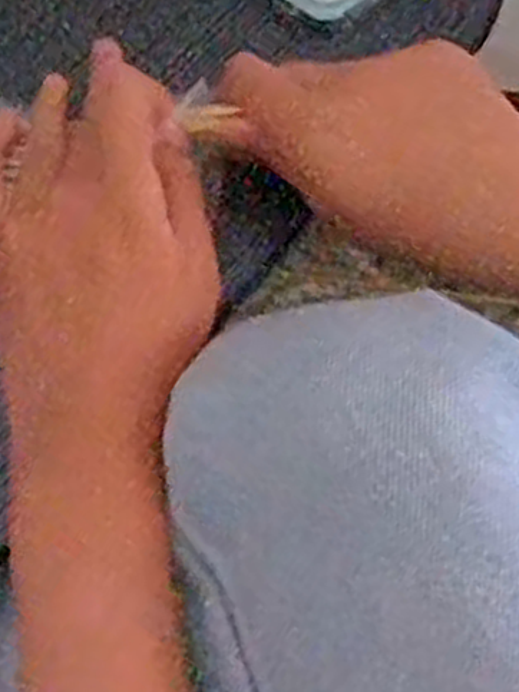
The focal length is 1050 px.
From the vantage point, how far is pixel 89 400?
31.6 cm

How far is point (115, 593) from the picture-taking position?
0.305 meters

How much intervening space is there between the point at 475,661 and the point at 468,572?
2.0cm

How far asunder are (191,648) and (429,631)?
2.71 inches

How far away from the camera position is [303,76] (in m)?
0.356

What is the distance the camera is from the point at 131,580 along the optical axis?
0.305 m

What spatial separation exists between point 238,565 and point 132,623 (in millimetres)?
38

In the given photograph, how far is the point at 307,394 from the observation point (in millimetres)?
282

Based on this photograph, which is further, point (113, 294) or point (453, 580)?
point (113, 294)

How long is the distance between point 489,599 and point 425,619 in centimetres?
1.6

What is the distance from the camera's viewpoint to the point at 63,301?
1.053ft

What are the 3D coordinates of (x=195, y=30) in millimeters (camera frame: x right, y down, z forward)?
(-26, -129, 419)

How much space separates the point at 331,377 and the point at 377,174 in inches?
3.79

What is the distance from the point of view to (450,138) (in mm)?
350

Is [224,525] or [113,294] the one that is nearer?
[224,525]

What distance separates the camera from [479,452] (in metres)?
0.273

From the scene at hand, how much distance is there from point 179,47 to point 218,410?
7.59 inches

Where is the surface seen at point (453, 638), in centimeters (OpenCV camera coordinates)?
(4.5, 6.8, 26.3)

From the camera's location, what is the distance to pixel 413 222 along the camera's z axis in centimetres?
35.2

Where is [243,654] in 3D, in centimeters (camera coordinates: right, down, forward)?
(-0.5, 8.1, 28.9)
